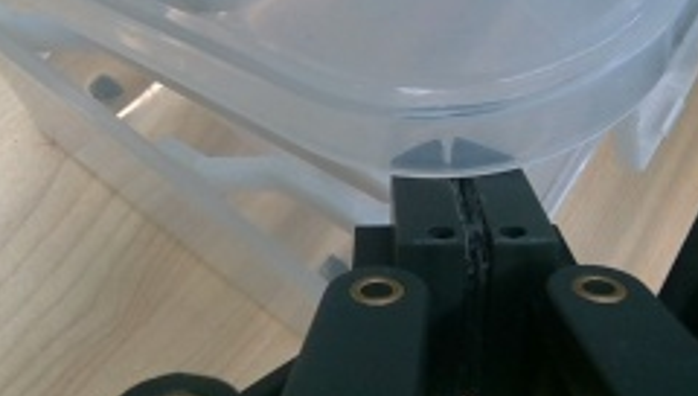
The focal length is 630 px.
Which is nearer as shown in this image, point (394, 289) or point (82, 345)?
point (394, 289)

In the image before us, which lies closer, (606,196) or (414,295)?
(414,295)

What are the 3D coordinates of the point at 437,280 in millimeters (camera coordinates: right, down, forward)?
(12, 11, 86)

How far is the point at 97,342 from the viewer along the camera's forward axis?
0.237 m

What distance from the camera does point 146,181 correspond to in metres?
0.246

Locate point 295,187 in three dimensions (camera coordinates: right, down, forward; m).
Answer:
(-0.022, -0.004, 0.267)

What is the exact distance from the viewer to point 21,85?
245mm

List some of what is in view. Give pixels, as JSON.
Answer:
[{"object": "lid", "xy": [396, 13]}]

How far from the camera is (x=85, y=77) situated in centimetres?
26.4

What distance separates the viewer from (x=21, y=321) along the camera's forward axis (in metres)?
0.234

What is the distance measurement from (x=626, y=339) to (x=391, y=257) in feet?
0.124

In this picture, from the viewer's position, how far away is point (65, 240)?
24.5 centimetres

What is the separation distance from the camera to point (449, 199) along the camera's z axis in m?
0.098

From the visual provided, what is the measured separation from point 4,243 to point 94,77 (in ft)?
0.241

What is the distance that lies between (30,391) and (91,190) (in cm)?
7.5

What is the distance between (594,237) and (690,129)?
9.1 centimetres

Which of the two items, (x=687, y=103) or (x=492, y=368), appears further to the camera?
(x=687, y=103)

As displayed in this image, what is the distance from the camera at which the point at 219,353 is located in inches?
9.59
